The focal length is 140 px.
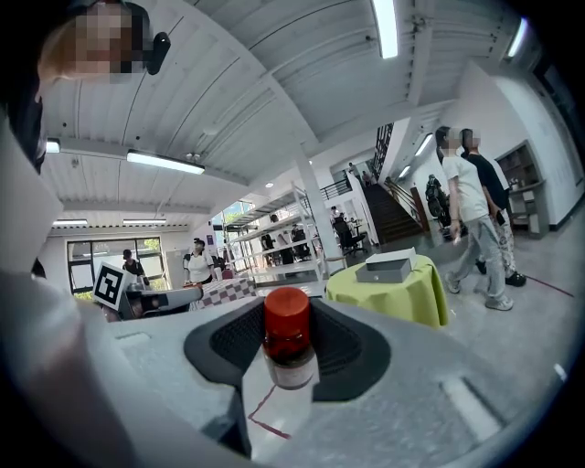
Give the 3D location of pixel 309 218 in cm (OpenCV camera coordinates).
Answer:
(33.6, -24.1, 243.3)

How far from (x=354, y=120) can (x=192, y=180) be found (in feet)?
11.294

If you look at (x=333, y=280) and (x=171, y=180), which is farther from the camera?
(x=171, y=180)

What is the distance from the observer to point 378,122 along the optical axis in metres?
1.817

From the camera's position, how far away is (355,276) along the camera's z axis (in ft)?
2.452

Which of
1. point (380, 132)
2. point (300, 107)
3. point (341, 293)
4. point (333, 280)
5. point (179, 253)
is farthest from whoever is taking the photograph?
point (179, 253)

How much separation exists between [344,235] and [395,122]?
9.819ft

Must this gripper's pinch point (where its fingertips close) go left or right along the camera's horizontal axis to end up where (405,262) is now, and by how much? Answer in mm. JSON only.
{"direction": "right", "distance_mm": 492}

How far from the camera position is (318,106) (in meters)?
1.651

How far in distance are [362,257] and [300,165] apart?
233.4 centimetres

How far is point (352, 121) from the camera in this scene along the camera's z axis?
1.991m

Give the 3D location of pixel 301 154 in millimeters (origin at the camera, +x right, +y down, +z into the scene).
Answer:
(213, -1522, 2543)

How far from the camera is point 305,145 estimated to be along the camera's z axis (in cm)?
248.2

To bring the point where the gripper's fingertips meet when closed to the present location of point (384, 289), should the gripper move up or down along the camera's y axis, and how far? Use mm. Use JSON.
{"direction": "down", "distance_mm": 172}

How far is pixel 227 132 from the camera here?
172.3 centimetres

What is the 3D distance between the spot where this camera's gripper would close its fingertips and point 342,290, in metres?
0.600

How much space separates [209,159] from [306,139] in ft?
6.094

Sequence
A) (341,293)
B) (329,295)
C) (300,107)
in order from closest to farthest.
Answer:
(341,293) → (329,295) → (300,107)

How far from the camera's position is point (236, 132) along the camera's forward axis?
5.896 feet

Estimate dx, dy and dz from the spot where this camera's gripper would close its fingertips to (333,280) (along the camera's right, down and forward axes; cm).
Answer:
(27.3, 25.0, 70.9)

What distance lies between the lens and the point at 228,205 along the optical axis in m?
3.736

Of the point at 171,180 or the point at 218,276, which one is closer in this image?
the point at 218,276

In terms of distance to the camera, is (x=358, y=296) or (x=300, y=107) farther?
(x=300, y=107)

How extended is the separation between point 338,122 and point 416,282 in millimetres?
2728

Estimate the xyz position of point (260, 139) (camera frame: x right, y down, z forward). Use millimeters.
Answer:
(-520, -1582, 2095)

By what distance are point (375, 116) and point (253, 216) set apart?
3081 mm

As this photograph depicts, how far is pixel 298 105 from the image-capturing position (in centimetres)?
158.4
